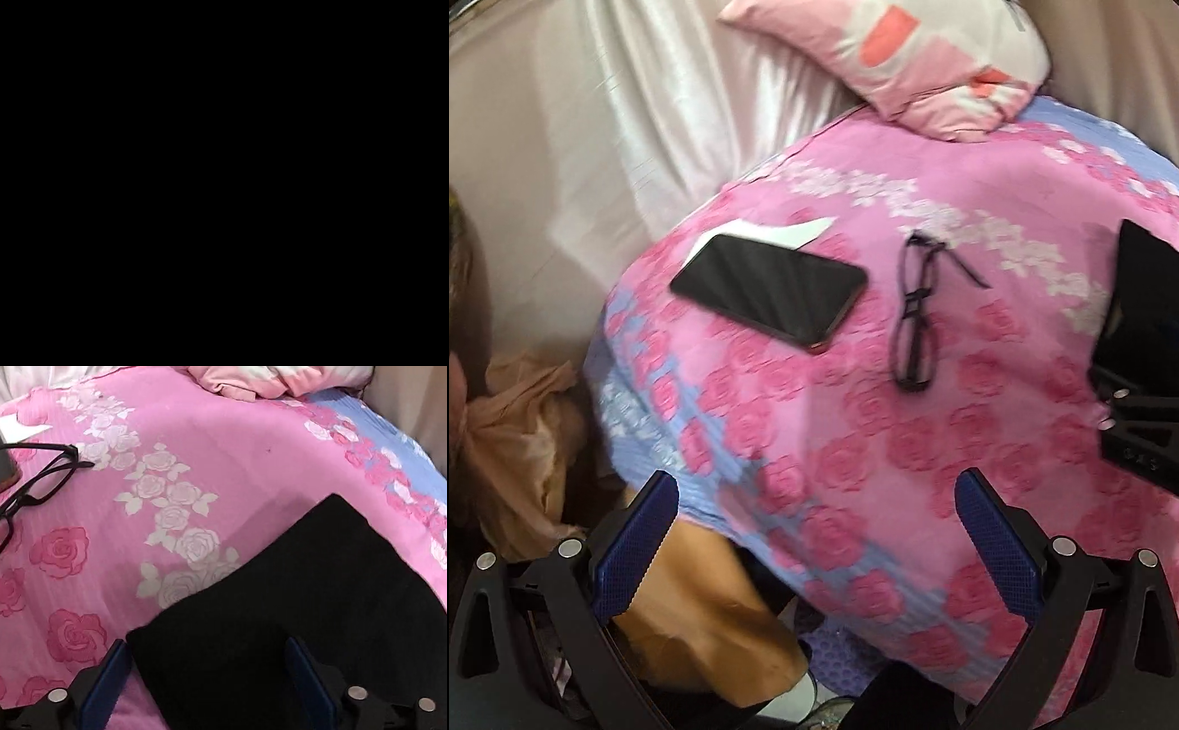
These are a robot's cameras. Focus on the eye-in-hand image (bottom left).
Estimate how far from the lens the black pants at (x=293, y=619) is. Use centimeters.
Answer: 11.7
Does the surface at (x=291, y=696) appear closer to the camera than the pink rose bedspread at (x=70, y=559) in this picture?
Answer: Yes.
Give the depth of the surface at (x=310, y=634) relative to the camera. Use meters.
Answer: 0.114
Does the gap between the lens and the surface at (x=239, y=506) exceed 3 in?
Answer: Yes.
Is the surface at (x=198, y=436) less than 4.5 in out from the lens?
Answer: No.
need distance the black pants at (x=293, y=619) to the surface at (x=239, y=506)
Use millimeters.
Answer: 87
